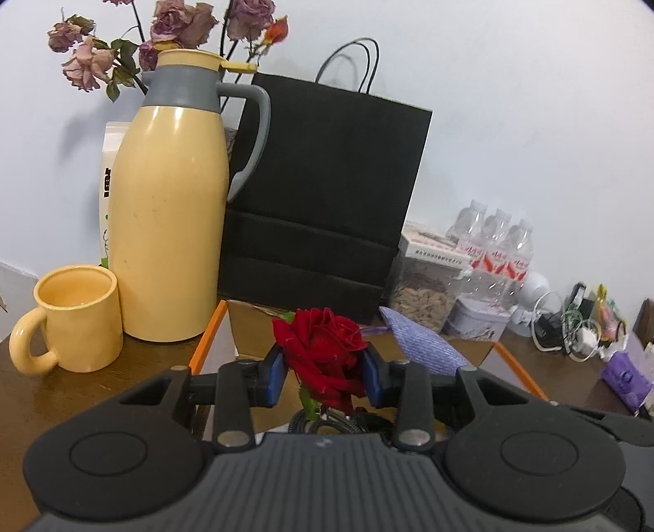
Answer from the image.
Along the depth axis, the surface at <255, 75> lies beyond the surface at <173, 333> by six centimetres.
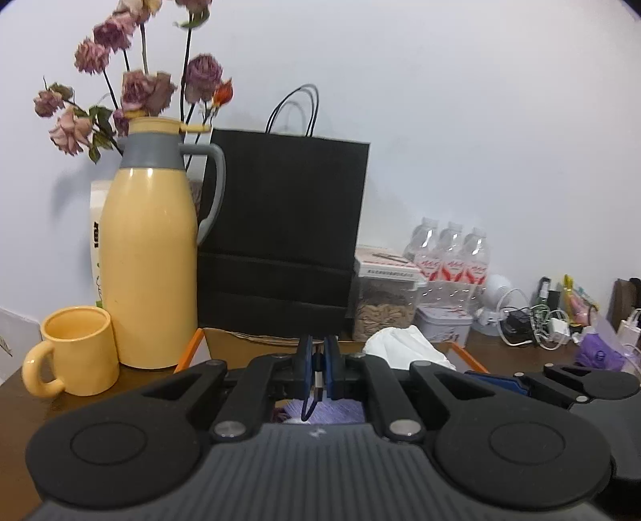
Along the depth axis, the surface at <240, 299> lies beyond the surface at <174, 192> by fifteen centimetres.
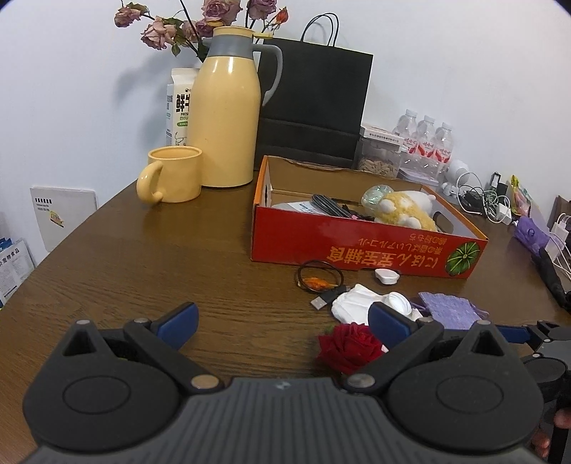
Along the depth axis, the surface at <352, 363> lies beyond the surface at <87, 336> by ten centimetres.
